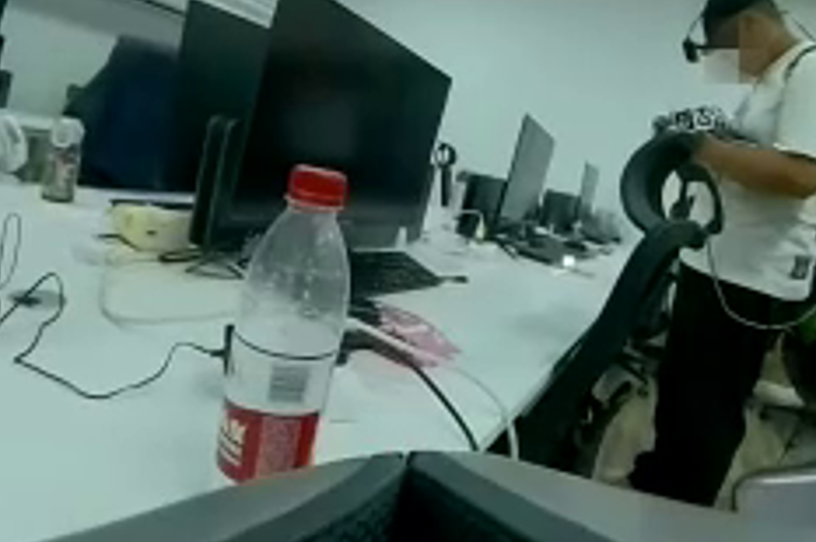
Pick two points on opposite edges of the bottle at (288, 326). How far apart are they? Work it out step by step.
Physical size ≈ 6.0 cm
Endpoints: (239, 316), (342, 338)
Size in pixels = sqrt((342 - 239)^2 + (338 - 316)^2) = 105 px
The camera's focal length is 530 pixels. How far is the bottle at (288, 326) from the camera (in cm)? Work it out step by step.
Depth = focal length * physical size / size in pixels = 530 * 6.0 / 105 = 30.3 cm
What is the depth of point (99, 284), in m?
0.65
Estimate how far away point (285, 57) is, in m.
0.72
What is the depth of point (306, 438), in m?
0.31
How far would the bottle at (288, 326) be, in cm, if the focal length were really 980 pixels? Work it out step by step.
Depth = focal length * physical size / size in pixels = 980 * 6.0 / 105 = 56.0 cm
